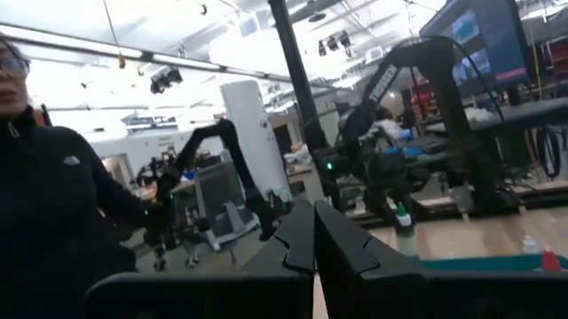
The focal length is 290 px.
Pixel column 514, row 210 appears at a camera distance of 63 cm.
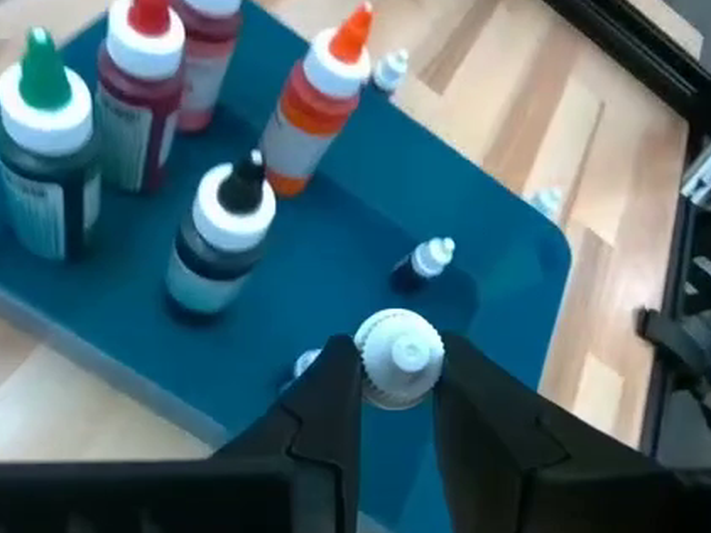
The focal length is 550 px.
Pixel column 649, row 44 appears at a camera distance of 58 cm.
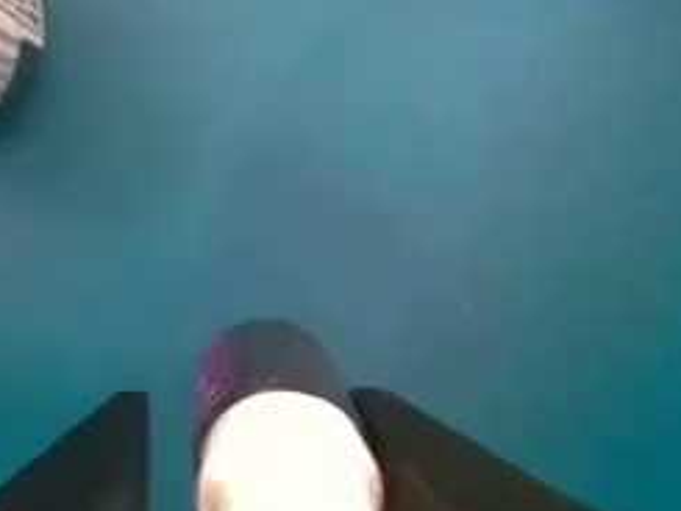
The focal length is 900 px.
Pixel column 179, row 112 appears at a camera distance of 14 cm.
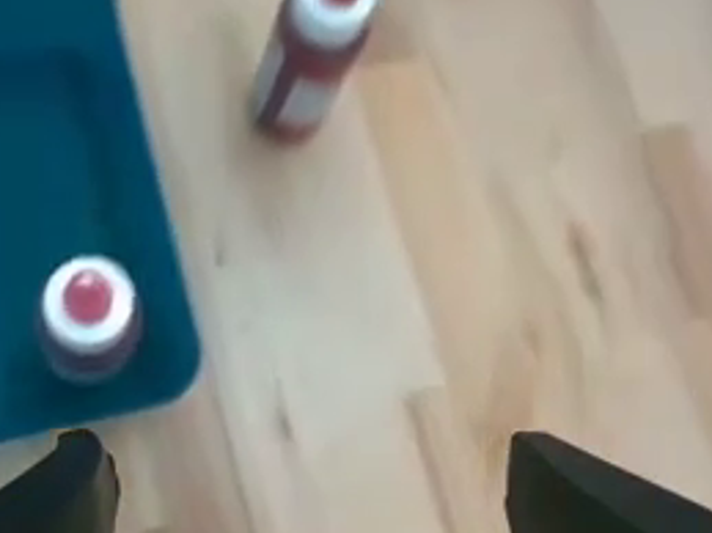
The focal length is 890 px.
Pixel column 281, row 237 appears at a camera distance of 39 cm.
